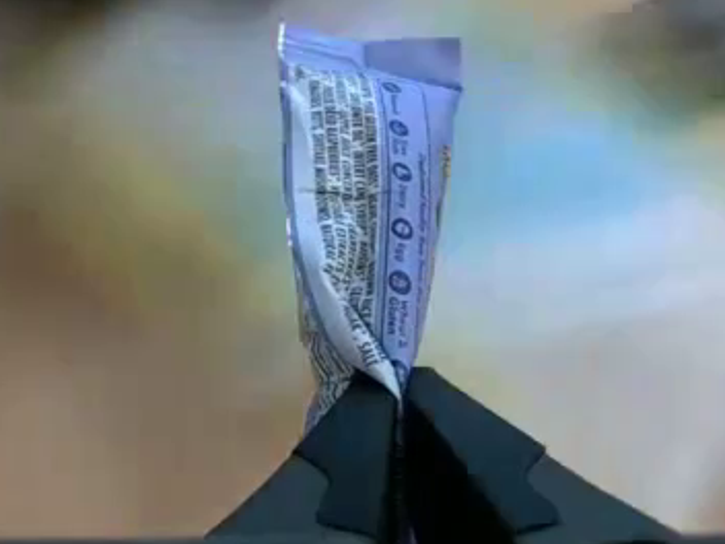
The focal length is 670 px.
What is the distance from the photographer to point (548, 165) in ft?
1.104

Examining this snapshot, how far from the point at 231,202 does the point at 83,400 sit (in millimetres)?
108

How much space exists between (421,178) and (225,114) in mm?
237

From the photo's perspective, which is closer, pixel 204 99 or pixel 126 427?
pixel 126 427

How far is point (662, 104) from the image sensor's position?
0.360m

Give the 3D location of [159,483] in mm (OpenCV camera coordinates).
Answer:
(-79, 82, 253)

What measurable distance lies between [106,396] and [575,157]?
9.78 inches

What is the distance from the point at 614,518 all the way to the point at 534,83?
1.076 ft

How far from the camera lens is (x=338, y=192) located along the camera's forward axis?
107mm

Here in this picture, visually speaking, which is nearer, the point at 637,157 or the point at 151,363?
the point at 151,363

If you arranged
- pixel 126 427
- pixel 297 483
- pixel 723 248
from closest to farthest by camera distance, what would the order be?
1. pixel 297 483
2. pixel 126 427
3. pixel 723 248

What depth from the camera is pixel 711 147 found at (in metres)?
0.352

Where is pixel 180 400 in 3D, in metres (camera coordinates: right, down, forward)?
(-0.074, 0.052, 0.267)

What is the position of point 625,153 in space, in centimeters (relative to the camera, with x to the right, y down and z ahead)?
(13.3, -6.0, 34.5)

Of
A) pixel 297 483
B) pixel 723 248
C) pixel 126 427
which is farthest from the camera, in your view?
pixel 723 248

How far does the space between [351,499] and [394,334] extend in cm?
4.4

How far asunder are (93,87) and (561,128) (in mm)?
235

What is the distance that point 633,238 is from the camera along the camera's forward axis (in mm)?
325

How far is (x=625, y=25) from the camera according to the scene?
0.380m

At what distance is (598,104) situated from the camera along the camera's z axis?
35.6cm

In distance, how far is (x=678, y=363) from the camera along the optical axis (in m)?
0.301

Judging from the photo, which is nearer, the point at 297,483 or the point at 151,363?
the point at 297,483

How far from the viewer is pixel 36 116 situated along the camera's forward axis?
0.313 metres
